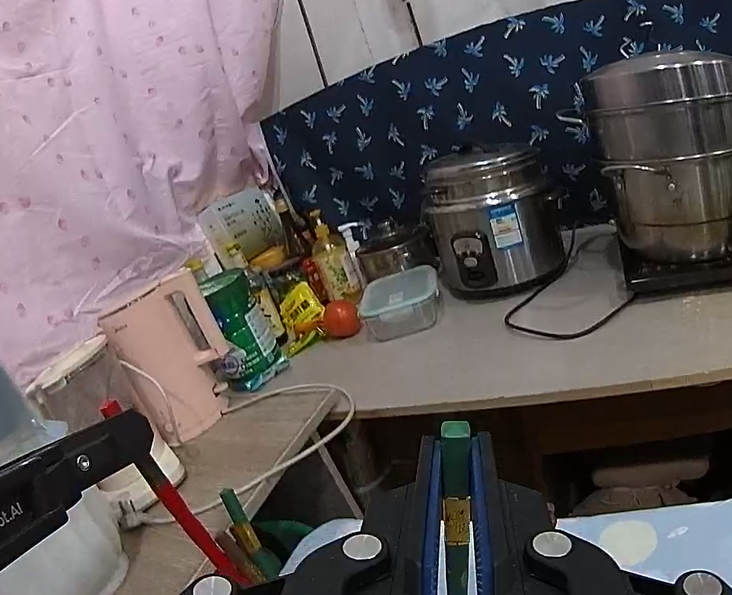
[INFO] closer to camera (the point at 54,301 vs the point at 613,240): The point at 54,301
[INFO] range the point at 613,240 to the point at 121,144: 107 centimeters
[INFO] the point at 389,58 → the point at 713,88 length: 83 centimeters
